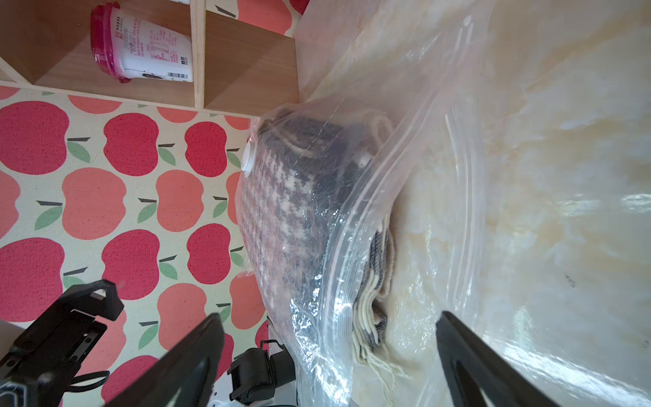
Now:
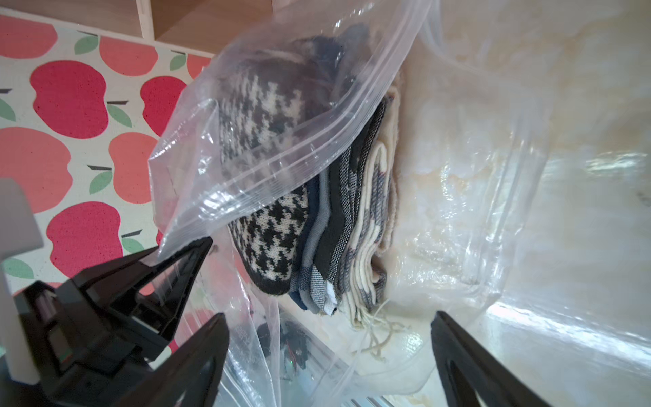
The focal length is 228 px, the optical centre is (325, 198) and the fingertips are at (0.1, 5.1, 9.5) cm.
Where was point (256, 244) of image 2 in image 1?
[274, 286]
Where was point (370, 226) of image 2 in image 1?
[370, 275]
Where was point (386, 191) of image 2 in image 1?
[383, 246]
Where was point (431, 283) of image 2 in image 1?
[422, 330]
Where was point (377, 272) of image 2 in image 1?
[378, 314]
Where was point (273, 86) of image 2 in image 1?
[293, 172]
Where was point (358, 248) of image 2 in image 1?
[360, 294]
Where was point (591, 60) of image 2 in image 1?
[528, 168]
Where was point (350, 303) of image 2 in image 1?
[354, 341]
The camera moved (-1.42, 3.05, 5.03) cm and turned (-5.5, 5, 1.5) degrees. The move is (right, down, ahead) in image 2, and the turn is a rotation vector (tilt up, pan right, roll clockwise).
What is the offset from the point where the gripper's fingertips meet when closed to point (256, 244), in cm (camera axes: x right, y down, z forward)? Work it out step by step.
In image 1: (274, 286)
Lens distortion: small, but non-square pixels can throw off triangulation
Depth ≈ 23.1 cm
Right of the camera ≈ -7.1 cm
Down from the camera ≈ 4.4 cm
Offset = (right, down, depth) - fingertips = (-7.1, 4.4, 23.1) - (0.1, 5.1, 9.5) = (-7.2, -0.7, 13.6) cm
Between the fingers? no
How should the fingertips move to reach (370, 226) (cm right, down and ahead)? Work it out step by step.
In image 1: (370, 275)
Lens distortion: small, but non-square pixels can throw off triangulation
Depth ≈ 22.7 cm
Right of the camera ≈ 4.4 cm
Down from the camera ≈ 2.6 cm
Offset = (right, down, depth) - fingertips = (4.4, 2.6, 22.7) - (0.1, 5.1, 9.5) = (4.3, -2.5, 13.2) cm
Between the fingers? no
